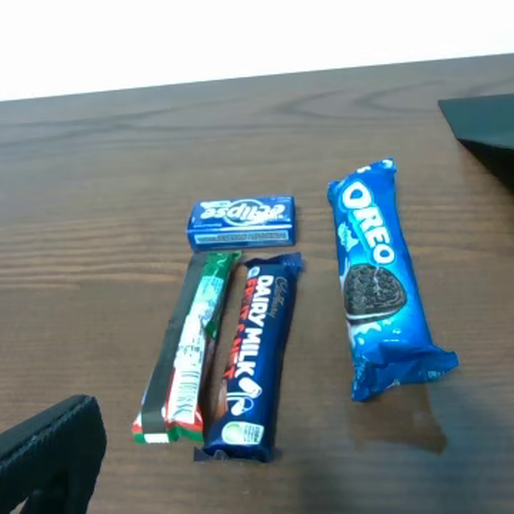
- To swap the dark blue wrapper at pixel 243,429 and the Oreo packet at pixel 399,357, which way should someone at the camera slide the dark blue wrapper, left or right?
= right
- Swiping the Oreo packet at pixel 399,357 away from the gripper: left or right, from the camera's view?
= right
